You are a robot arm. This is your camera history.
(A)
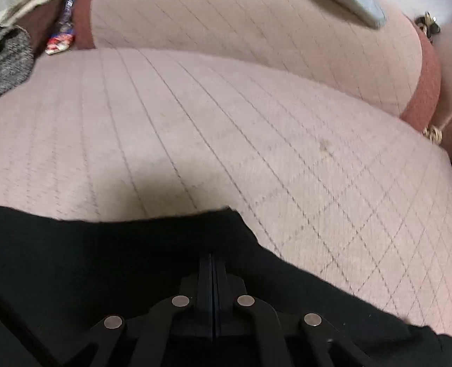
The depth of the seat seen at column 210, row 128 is 8 inches.
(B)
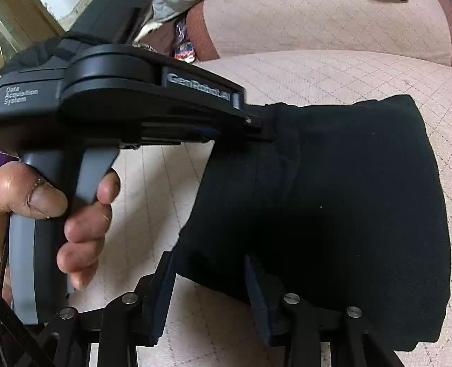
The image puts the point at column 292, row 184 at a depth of 5 inches.
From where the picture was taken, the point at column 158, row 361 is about 5 inches away.
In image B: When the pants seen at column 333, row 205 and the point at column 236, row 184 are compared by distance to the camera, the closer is the pants seen at column 333, row 205.
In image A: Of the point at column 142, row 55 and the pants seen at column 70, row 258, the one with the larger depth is the point at column 142, row 55.
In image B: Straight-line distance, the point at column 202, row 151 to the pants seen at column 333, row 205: 7 inches.
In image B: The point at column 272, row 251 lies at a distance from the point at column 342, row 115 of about 5 inches.
